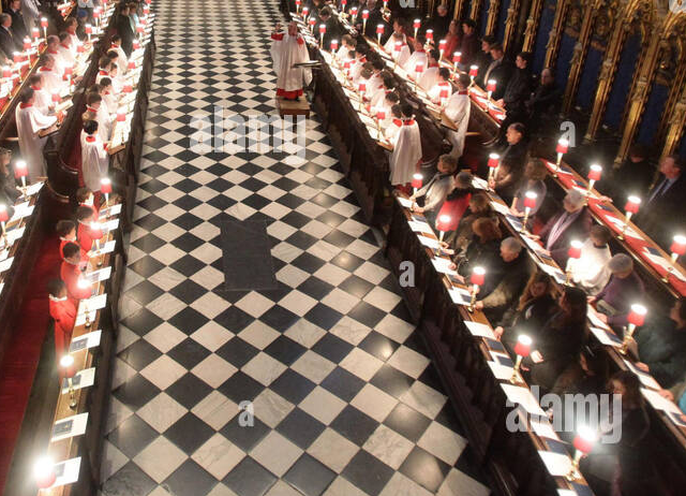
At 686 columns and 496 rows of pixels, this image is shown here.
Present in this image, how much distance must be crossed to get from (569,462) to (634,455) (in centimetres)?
61

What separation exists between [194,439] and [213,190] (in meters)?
5.16

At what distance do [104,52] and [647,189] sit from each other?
9819 millimetres

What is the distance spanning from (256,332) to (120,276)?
2036 millimetres

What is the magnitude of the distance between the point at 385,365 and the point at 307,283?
1.72 meters

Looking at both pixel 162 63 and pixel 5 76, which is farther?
pixel 162 63

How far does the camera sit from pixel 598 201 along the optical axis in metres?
8.95

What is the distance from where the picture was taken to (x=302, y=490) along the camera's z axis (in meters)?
6.27

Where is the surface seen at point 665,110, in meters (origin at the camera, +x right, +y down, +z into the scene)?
(4.31, -1.92, 9.29)

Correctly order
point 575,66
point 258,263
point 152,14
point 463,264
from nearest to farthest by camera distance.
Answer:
1. point 463,264
2. point 258,263
3. point 575,66
4. point 152,14

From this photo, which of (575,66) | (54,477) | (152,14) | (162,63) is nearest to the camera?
(54,477)

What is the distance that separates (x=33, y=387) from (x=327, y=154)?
7.65 m

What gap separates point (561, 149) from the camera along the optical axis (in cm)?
970

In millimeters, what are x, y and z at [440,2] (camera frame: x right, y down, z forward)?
(2464, -6430, 16629)

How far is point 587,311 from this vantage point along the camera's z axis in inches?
271

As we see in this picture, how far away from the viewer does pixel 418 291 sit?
8.38m

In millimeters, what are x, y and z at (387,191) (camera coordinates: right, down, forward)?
(605, -856, 9550)

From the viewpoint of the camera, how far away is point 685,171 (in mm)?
8827

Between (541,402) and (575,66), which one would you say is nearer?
(541,402)

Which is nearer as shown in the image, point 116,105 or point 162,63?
point 116,105

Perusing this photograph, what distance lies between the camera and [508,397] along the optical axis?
245 inches

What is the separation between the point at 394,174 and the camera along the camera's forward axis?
9328mm

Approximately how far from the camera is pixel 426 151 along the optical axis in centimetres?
1018
